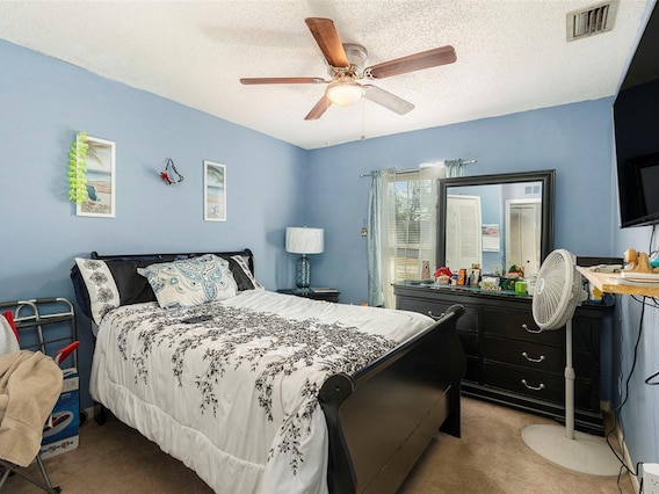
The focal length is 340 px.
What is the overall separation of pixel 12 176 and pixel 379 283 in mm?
3276

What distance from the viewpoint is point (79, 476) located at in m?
1.84

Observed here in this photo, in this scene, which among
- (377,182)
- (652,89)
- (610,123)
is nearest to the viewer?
(652,89)

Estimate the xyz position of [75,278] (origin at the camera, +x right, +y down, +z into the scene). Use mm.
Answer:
(-1754, 220, 2279)

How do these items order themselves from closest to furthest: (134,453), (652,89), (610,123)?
1. (652,89)
2. (134,453)
3. (610,123)

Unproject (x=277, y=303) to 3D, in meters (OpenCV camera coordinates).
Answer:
(-0.42, 0.45, 2.69)

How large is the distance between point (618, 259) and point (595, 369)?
0.82 meters

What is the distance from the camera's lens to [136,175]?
2754 millimetres

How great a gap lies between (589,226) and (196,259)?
332 cm

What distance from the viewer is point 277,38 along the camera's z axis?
203 cm

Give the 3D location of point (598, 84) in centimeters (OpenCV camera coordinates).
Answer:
(202, -123, 260)

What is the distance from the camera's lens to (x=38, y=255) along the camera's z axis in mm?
2237

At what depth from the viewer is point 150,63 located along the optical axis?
92.0 inches

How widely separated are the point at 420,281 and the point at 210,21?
9.17 ft

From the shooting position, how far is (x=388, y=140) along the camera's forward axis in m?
3.92

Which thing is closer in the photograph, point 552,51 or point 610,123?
point 552,51

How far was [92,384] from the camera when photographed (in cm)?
223

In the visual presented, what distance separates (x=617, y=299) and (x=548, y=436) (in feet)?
3.66

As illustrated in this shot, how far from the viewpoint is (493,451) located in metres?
2.18

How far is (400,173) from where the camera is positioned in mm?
3831

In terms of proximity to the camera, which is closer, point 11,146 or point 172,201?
point 11,146

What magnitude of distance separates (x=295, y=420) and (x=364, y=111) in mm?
2802

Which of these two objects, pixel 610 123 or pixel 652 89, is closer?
pixel 652 89
